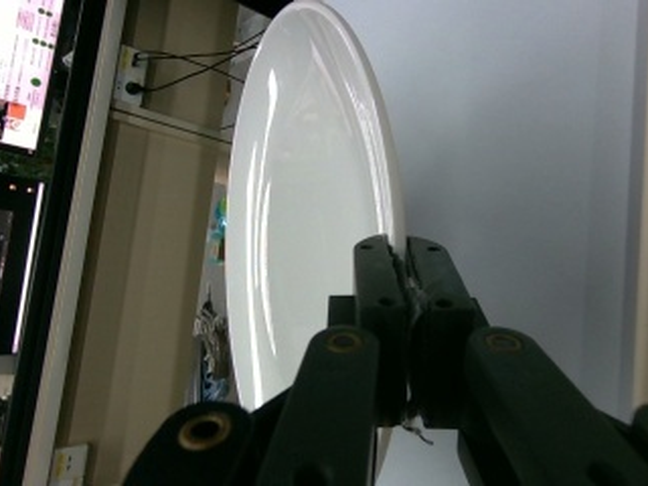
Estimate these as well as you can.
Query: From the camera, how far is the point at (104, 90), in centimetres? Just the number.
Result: 130.3
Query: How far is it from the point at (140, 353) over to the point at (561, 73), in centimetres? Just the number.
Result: 140.8
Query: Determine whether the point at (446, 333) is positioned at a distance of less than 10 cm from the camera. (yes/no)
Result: yes
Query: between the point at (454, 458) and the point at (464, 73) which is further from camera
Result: point at (464, 73)
